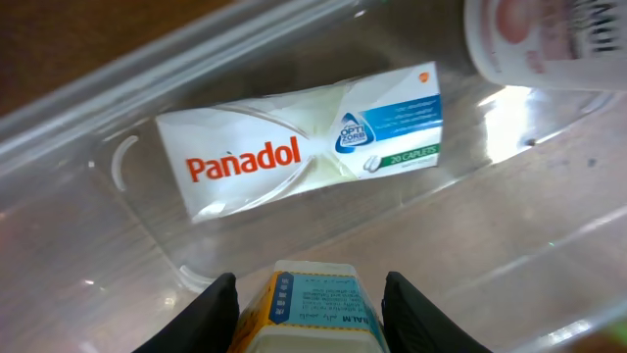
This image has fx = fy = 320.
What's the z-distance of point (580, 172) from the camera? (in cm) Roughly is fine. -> 21 cm
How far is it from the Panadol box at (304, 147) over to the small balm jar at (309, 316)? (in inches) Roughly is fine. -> 3 in
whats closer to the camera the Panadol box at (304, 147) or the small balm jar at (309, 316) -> the small balm jar
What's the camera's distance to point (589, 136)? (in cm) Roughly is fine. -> 20 cm
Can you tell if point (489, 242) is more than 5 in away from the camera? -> yes
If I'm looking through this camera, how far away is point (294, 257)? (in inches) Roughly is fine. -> 8 in
